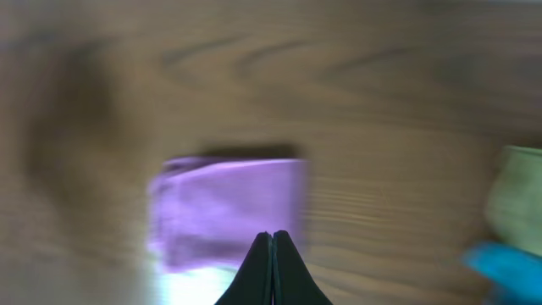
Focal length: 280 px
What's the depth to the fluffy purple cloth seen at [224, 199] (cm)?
31.5 centimetres
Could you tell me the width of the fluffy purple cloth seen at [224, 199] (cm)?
12.0 centimetres
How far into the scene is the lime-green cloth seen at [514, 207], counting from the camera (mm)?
286 millimetres
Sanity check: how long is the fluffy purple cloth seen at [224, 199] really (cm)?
17.2 centimetres
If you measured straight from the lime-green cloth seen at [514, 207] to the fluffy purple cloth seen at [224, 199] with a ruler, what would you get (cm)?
31.0 centimetres
